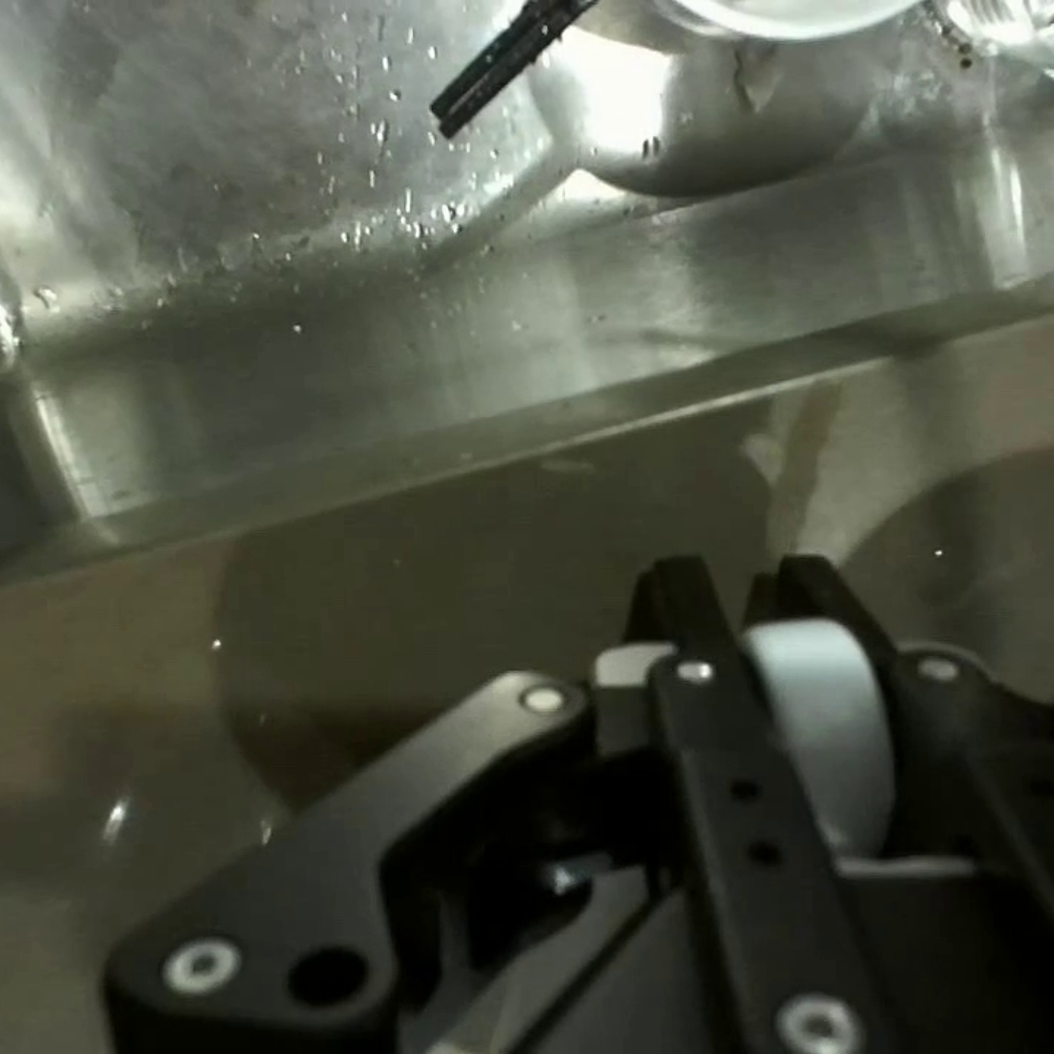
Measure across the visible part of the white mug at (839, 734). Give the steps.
Real span ≈ 2.9 cm
Edges: (793, 620), (883, 844)
Span in the image = √((883 − 793)² + (844 − 620)²) = 241 px
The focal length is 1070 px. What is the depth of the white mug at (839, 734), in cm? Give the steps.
Distance from the camera = focal length × real span ÷ span in the image = 1070 × 2.9 ÷ 241 = 12.9 cm
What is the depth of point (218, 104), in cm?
31.4
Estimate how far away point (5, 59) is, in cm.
30.2
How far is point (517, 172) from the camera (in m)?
0.328
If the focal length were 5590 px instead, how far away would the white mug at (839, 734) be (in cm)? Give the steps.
Distance from the camera = focal length × real span ÷ span in the image = 5590 × 2.9 ÷ 241 = 67.3 cm
